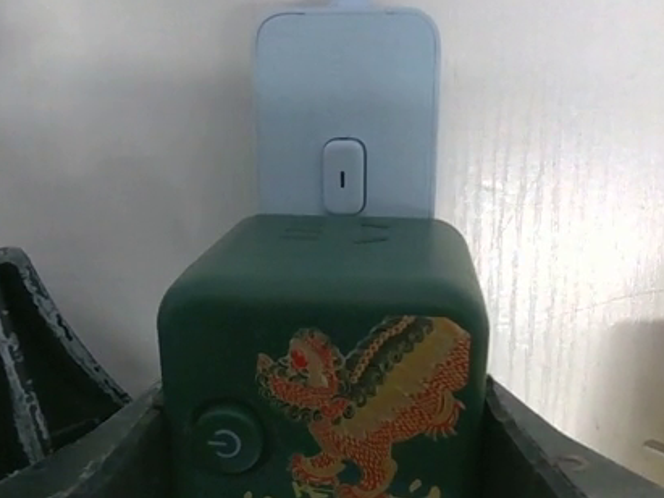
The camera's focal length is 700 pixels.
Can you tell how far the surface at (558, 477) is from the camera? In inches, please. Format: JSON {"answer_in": 3.6}
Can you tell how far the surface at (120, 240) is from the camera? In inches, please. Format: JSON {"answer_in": 8.2}
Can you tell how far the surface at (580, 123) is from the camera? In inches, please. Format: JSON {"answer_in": 7.9}
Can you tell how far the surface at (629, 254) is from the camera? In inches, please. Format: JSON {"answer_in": 8.1}
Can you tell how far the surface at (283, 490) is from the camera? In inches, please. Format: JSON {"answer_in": 4.6}
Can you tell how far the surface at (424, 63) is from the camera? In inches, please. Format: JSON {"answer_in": 6.3}
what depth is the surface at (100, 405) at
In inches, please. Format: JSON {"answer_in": 5.7}
